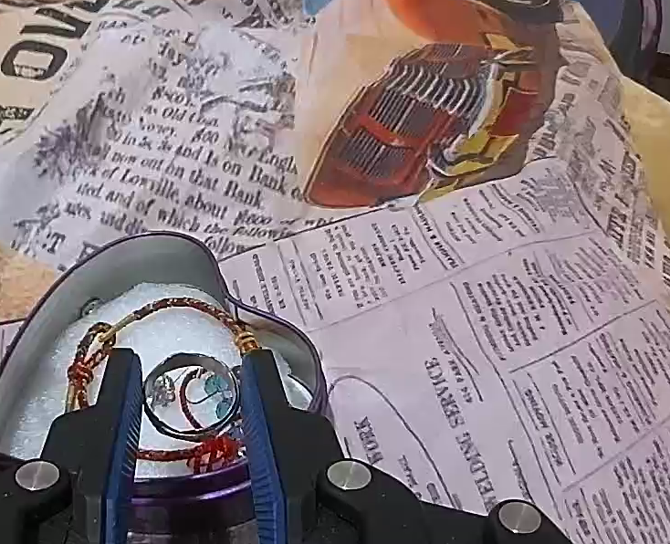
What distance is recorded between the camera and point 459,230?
0.782 feet

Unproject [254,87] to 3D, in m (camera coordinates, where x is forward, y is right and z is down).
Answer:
(0.270, -0.038, -0.092)

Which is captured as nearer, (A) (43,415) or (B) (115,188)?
(A) (43,415)

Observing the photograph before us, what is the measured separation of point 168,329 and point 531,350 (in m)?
0.129

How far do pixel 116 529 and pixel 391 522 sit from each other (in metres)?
0.039

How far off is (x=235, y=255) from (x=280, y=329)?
6.7 centimetres

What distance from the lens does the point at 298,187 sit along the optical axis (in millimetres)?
254

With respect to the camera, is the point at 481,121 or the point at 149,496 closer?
the point at 149,496

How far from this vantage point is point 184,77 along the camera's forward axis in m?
0.269

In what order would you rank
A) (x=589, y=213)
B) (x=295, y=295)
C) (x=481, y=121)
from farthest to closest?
(x=481, y=121), (x=589, y=213), (x=295, y=295)

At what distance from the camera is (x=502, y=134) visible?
299 millimetres

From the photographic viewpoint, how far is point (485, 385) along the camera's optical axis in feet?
0.613

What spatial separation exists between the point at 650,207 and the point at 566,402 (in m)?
0.167

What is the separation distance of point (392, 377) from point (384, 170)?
0.116m

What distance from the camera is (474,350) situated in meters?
0.197

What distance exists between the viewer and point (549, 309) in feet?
0.688

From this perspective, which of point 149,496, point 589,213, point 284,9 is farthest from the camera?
point 284,9

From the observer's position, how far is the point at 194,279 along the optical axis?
0.188 metres

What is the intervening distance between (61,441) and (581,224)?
0.238 m

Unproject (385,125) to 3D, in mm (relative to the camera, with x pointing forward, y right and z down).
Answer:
(277, 27, -72)

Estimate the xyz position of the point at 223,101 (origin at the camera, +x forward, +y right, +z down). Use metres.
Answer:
(0.263, -0.053, -0.083)

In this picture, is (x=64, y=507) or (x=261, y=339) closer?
(x=64, y=507)

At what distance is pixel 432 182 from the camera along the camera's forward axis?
27.0 cm
